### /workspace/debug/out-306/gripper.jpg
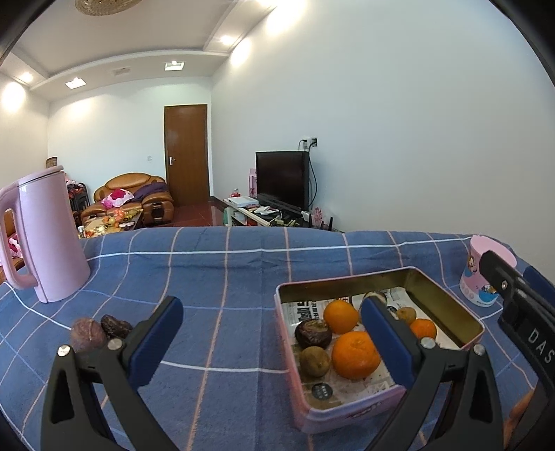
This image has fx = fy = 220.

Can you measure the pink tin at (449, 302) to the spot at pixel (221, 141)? My estimate is 3.77 meters.
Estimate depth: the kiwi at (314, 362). About 0.15 meters from the camera.
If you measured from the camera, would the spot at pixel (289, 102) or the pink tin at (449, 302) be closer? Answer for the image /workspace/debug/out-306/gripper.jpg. The pink tin at (449, 302), it seems.
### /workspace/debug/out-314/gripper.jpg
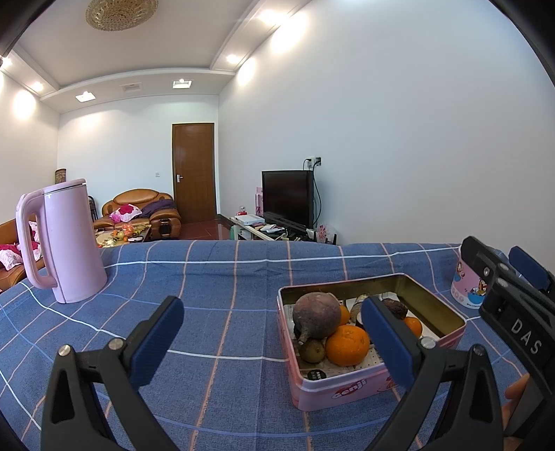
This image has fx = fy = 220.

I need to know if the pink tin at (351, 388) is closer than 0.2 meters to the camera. Yes
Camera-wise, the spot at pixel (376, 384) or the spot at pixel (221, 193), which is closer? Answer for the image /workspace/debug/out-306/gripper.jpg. The spot at pixel (376, 384) is nearer.
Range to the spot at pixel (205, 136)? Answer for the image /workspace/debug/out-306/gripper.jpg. The spot at pixel (205, 136) sits about 3.94 meters away.
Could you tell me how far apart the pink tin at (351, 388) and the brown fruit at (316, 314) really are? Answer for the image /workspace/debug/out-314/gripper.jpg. The distance is about 0.08 meters.
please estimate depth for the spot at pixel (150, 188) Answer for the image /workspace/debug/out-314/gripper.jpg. The depth is 3.61 meters.
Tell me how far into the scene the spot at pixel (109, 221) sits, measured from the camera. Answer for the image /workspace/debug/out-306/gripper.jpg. Roughly 1.53 meters from the viewpoint.
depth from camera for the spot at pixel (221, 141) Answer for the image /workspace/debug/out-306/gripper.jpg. Roughly 3.43 meters.
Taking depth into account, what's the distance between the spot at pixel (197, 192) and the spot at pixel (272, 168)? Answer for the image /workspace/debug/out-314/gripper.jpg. Around 2.41 meters, point to point.
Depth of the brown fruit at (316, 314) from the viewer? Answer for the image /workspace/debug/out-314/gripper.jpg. Roughly 0.18 meters.
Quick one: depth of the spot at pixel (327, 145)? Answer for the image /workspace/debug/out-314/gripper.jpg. I'd say 1.54 meters.
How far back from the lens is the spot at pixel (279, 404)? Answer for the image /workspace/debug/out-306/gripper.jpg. That's 0.13 meters.
